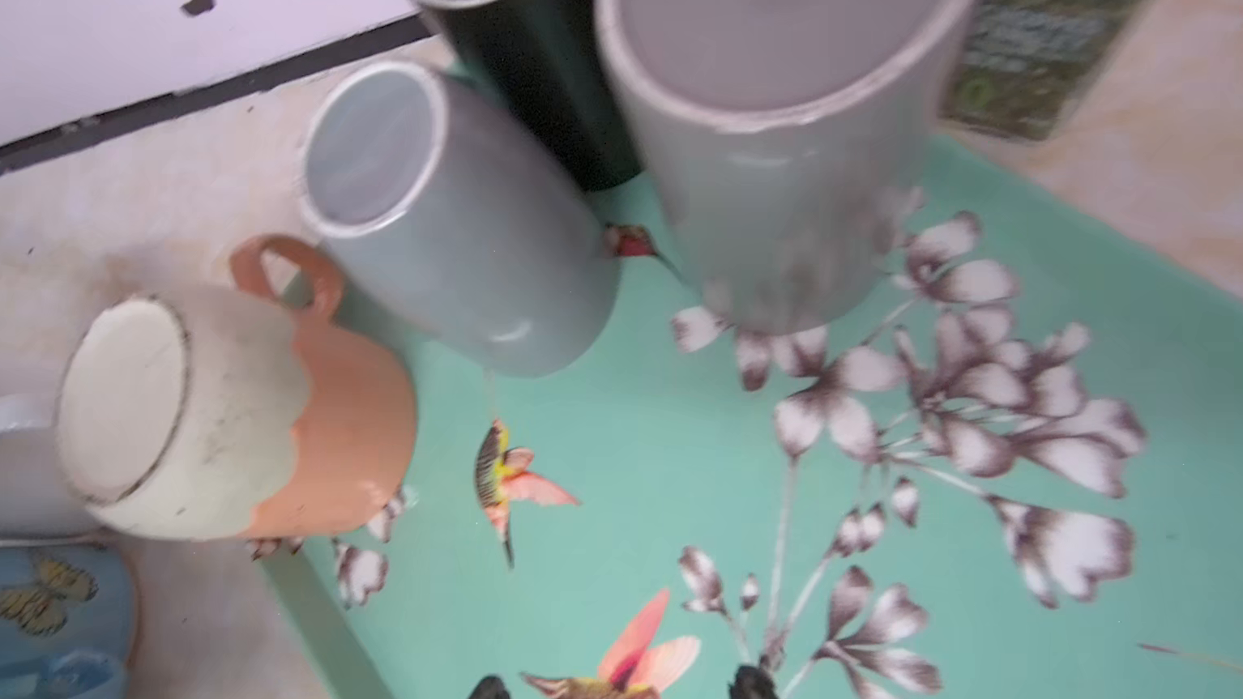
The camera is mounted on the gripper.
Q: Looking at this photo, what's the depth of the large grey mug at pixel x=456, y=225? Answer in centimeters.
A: 15.7
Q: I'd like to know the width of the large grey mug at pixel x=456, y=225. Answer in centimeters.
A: 6.8
